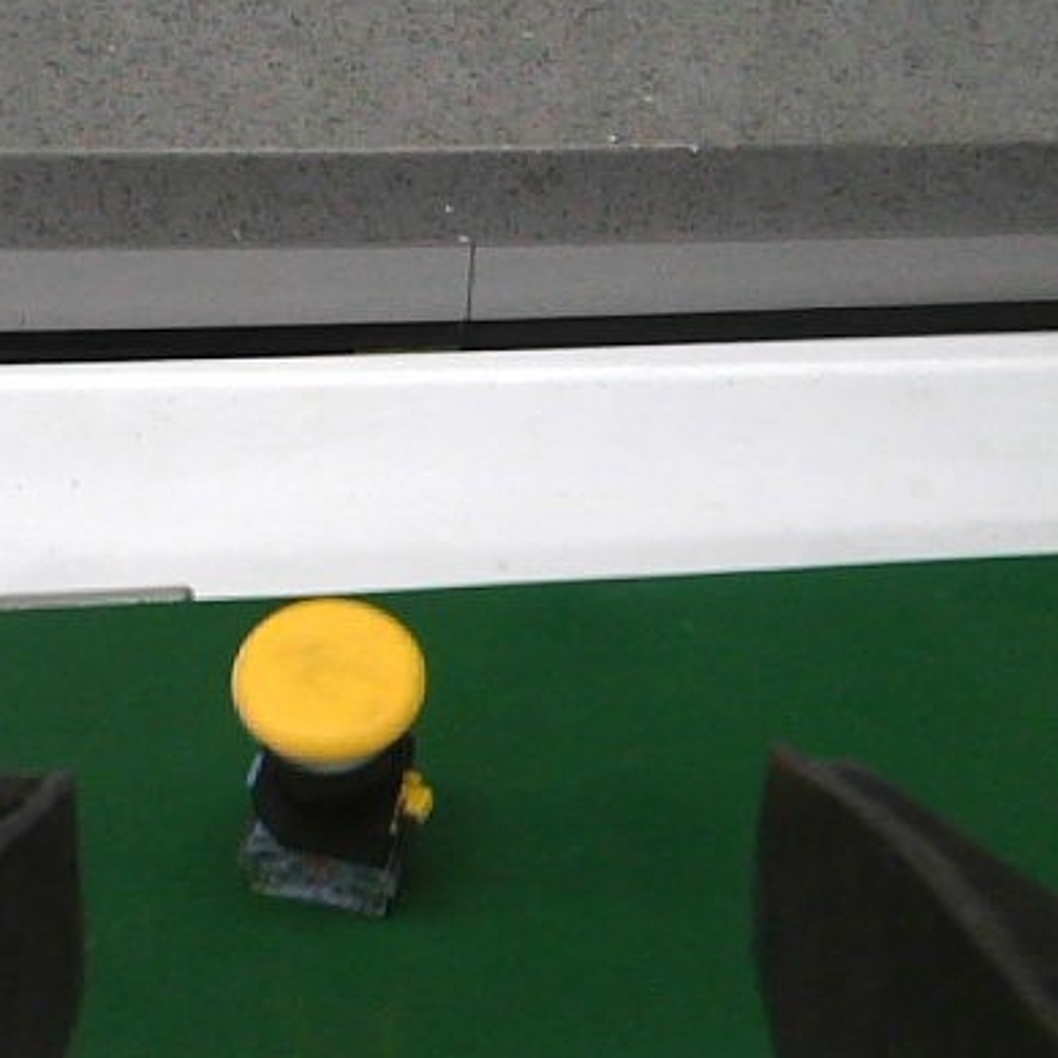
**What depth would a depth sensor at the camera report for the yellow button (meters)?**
0.26

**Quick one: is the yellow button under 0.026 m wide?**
nope

